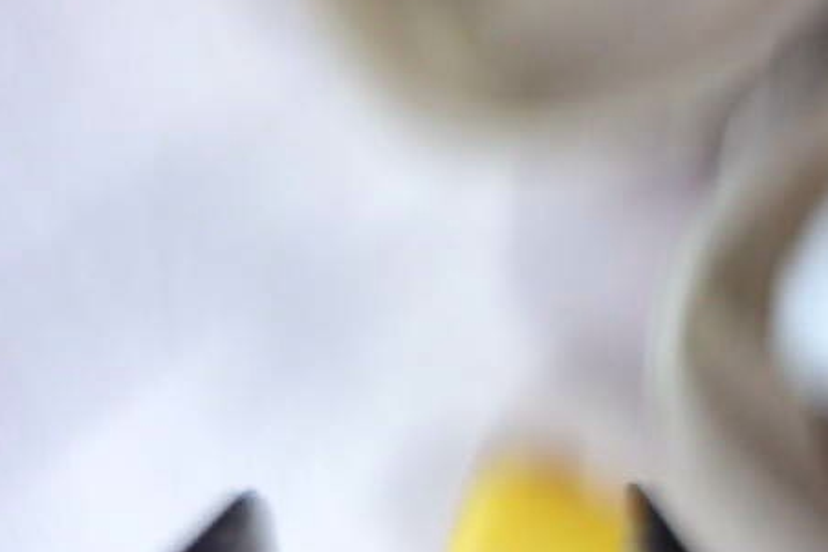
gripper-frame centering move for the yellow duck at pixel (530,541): right: 0.3 in and down: 3.3 in
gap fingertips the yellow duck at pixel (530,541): 3.9 in
